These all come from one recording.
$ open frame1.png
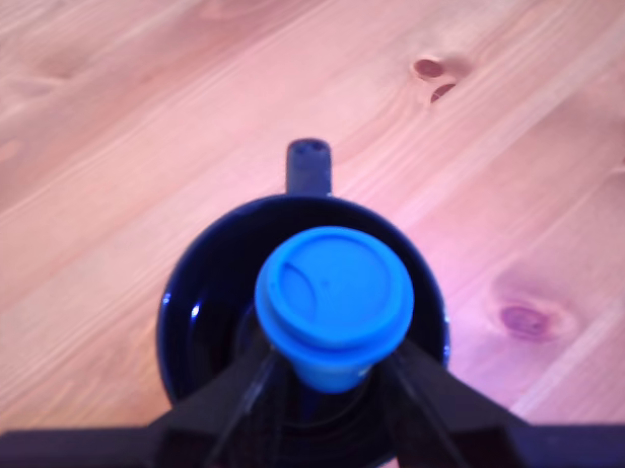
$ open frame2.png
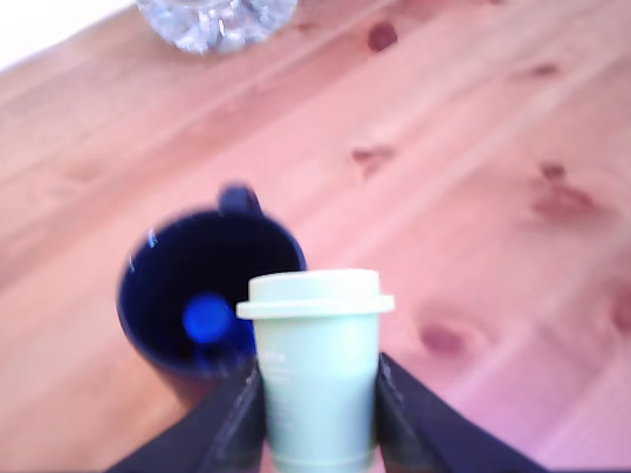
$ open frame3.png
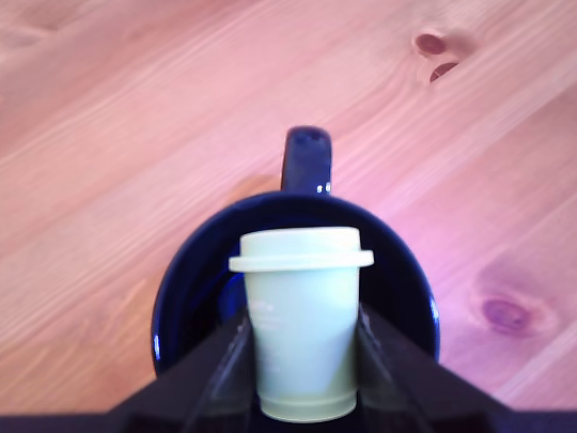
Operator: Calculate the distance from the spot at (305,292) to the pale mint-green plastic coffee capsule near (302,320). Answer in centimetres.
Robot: 0.6 cm
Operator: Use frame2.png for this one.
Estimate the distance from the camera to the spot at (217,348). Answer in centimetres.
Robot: 26.2 cm
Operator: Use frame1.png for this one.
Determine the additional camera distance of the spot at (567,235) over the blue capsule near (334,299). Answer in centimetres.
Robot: 14.0 cm
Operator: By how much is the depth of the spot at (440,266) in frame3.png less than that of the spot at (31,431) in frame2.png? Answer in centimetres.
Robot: 4.4 cm
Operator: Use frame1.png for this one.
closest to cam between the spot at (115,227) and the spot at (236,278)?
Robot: the spot at (236,278)
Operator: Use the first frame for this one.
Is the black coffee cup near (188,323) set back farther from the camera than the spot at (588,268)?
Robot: no
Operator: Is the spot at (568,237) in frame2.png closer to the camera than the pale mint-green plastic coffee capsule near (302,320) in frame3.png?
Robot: no
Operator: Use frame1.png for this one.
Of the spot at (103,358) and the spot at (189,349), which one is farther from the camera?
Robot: the spot at (103,358)
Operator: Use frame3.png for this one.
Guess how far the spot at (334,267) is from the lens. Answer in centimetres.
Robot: 10.6 cm
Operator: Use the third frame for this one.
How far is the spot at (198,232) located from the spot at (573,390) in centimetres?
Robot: 19.9 cm
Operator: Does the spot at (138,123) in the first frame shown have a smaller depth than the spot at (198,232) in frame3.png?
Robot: no
